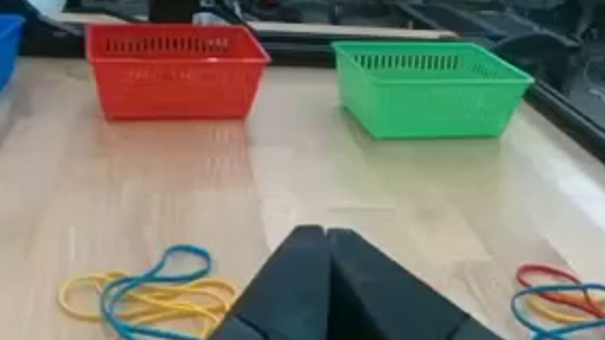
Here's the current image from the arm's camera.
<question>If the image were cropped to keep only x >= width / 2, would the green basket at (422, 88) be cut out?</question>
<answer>no</answer>
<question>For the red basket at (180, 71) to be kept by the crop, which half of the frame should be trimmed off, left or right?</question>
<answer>right</answer>
